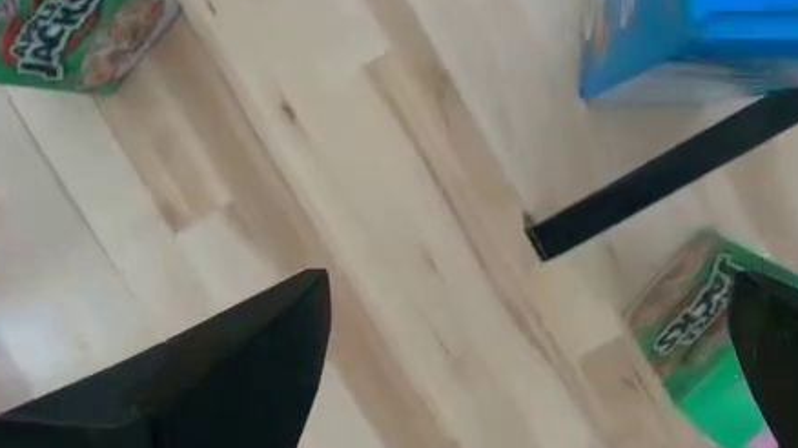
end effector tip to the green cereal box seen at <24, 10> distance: 27.5 centimeters.
